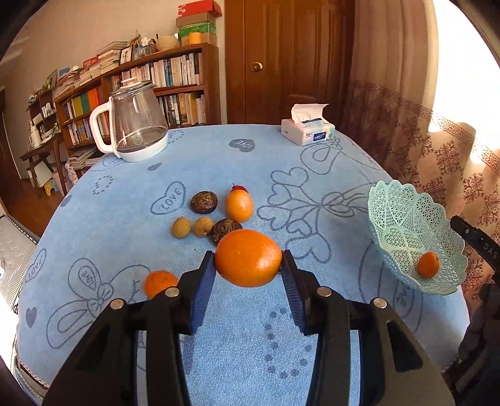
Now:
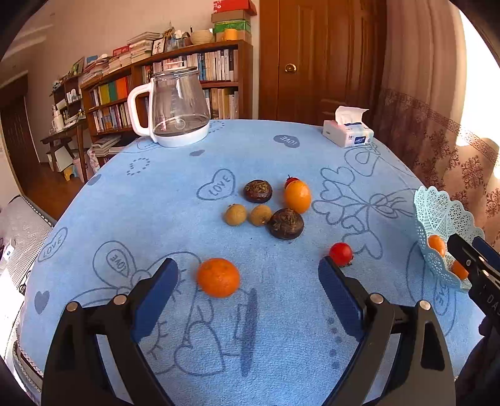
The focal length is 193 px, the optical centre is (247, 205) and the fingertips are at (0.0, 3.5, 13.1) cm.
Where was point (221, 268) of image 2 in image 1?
[161, 279]
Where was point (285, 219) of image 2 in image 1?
[223, 230]
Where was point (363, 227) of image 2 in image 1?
[310, 230]
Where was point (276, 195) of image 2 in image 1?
[223, 204]
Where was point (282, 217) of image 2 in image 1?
[220, 228]
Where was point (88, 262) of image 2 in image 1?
[64, 279]
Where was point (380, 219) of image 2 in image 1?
[332, 219]
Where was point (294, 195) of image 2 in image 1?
[234, 205]
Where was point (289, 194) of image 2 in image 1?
[229, 204]
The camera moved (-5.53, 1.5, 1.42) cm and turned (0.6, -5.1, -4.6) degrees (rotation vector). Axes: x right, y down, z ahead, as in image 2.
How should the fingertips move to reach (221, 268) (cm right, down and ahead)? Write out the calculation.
Same point in image 1: (161, 279)
Lens distortion: too large to triangulate
Depth by eye ≈ 16.4 cm
Right of the camera ≈ -2.3 cm
Down from the camera ≈ 5.6 cm
Offset = (right, down, depth) - fingertips = (-2.3, 5.6, 16.4) - (0.0, 3.5, 13.1) = (-2.3, 2.1, 3.3) cm
Between the fingers? no
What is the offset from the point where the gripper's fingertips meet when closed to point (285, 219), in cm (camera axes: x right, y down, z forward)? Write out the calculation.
Same point in image 1: (223, 230)
Lens distortion: small
Without the rotation = (223, 230) rotated by (-0.6, 5.1, 4.6) degrees = (238, 231)
Parallax in x = 238 - 285 = -47 px
Pixels from centre = 238 - 247 = -9 px
Depth = (focal length * move right - pixels from centre * move ahead) / parallax = (193 * (-5.53) - (-9) * 1.42) / (-47) = (-1067.29 - (-12.78)) / (-47) = -1054.51 / (-47) = 22.4 cm
Right of the camera = (x - centre x) * depth / focal length = (285 - 247) * 22.4 / 193 = 4.4 cm
Down from the camera = (y - centre y) * depth / focal length = (219 - 205) * 22.4 / 193 = 1.6 cm
Offset = (right, down, depth) - fingertips = (4.4, 1.6, 22.4) - (0.0, 3.5, 13.1) = (4.4, -1.9, 9.3) cm
Between the fingers? no
